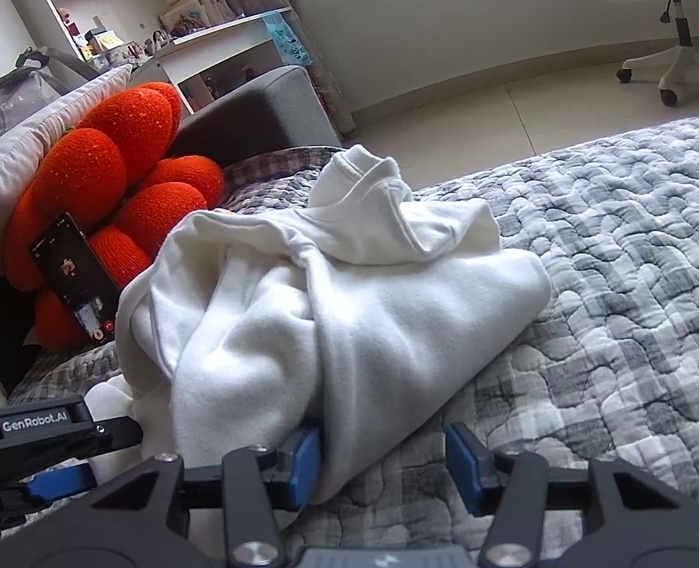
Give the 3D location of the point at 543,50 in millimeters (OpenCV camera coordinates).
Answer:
(880, -1129, 1673)

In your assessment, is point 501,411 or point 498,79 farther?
point 498,79

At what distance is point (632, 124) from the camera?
42.87 inches

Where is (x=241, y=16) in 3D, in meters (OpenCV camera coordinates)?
(-0.523, -1.260, 1.697)

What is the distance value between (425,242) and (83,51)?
1413mm

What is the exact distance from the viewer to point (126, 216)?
1.664 feet

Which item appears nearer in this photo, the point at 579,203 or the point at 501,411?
the point at 501,411

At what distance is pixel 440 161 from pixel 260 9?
46.08 inches

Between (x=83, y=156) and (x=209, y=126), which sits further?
(x=209, y=126)

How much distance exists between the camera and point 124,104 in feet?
1.526

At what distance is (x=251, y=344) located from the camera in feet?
0.464

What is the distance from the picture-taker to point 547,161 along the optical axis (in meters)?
0.304

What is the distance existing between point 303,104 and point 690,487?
2.387 ft

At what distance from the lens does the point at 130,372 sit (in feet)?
0.619

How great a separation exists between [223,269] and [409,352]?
3.45 inches

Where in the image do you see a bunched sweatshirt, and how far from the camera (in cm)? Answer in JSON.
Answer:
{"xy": [334, 313], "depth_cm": 14.2}

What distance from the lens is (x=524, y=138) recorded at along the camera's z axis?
1.286 m

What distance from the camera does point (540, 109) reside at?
4.675 feet
